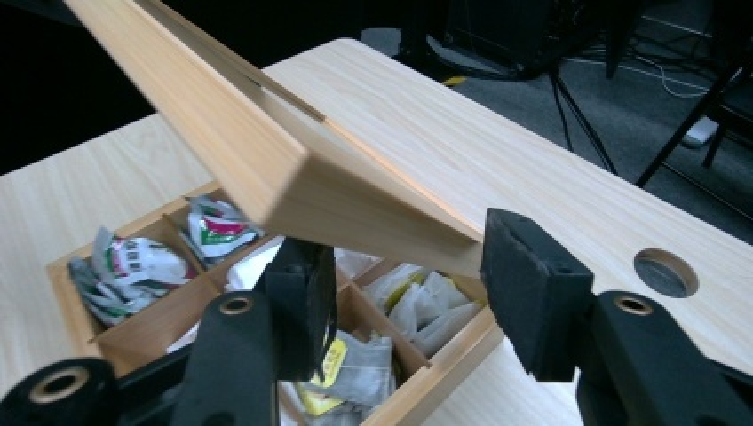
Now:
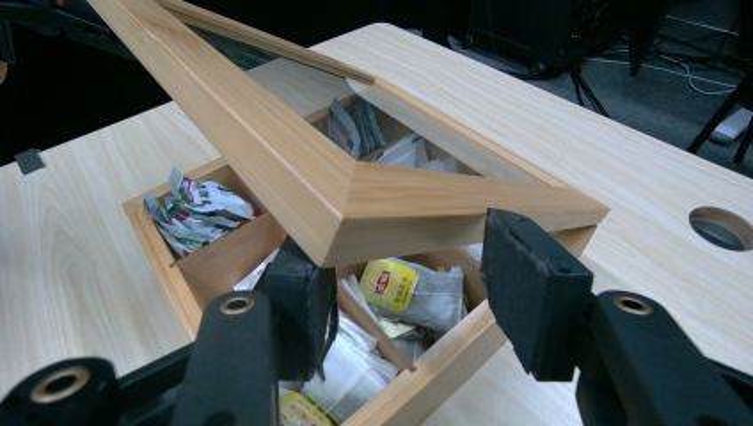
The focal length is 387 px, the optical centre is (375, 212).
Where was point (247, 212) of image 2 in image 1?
[179, 273]
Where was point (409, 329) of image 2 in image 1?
[335, 404]
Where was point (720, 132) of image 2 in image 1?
[690, 135]
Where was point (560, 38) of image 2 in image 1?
[538, 39]
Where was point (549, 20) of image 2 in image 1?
[527, 21]
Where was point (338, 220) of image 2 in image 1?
moved
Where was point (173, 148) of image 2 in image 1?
[120, 181]
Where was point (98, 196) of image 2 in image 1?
[37, 237]
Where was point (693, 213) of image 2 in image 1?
[638, 255]
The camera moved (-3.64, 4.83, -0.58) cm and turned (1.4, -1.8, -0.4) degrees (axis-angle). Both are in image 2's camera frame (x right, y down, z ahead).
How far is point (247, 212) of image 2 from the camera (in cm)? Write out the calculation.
In image 1: (179, 273)
Lens distortion: small
Corrected for the turn = (179, 273) rotated by (-1.4, 1.8, 0.4) degrees = (193, 280)
Shift in y = 280 - 212 = 68 px
Pixels from centre = 280 - 212 = 68 px
Depth = (focal length · move down - pixels from centre · move ahead) / shift = (387 · 4.83 - 68 · (-0.58)) / 68 = (1869.21 - (-39.44)) / 68 = 1908.65 / 68 = 28.1 cm
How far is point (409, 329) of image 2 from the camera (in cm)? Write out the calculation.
In image 1: (335, 404)
Lens distortion: small
Corrected for the turn = (335, 404) rotated by (-1.4, 1.8, 0.4) degrees = (345, 415)
Shift in y = 415 - 329 = 86 px
Pixels from centre = 415 - 212 = 203 px
Depth = (focal length · move down - pixels from centre · move ahead) / shift = (387 · 4.83 - 203 · (-0.58)) / 86 = (1869.21 - (-117.74)) / 86 = 1986.95 / 86 = 23.1 cm
